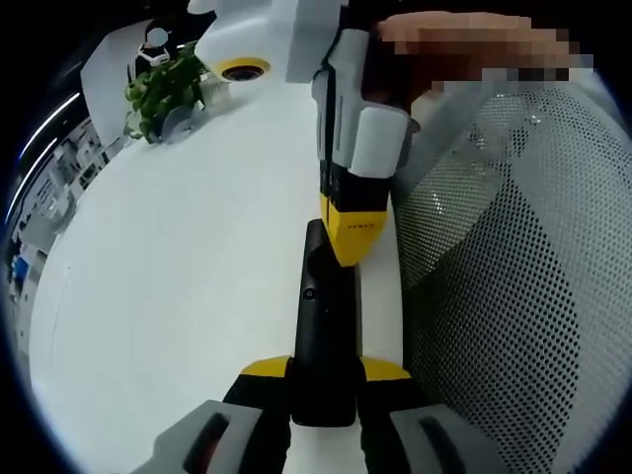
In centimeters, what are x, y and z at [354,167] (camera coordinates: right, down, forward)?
(1.1, -3.5, 8.2)

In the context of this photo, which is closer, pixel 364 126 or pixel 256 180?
pixel 364 126

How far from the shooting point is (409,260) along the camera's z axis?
0.167 meters

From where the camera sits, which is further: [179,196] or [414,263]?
[179,196]

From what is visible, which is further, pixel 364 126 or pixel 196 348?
pixel 196 348

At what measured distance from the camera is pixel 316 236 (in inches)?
6.23

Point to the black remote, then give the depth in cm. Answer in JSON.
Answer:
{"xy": [326, 326], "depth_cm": 12.5}

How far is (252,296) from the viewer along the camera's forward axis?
153 mm

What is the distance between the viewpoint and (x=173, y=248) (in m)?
0.181

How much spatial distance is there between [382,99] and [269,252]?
0.145 metres

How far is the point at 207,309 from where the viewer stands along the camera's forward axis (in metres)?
0.146

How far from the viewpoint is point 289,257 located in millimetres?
172

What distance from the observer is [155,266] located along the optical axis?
0.556 ft

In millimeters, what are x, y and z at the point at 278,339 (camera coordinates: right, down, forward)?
(-34, 61, 135)

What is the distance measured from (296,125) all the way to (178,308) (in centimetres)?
33.9

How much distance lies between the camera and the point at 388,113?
2.47 inches

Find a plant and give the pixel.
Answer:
(163, 94)

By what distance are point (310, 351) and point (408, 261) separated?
0.355 feet

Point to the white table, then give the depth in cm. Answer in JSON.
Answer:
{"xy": [179, 276], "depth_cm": 16.3}
